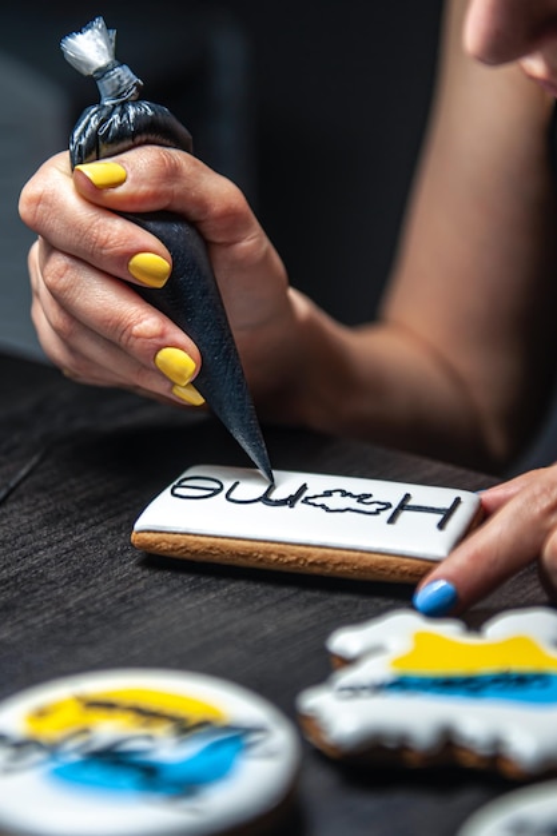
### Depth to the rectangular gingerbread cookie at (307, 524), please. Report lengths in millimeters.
I'd estimate 530 mm.

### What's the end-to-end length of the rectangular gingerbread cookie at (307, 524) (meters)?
I'd put the rectangular gingerbread cookie at (307, 524) at 0.093 m.

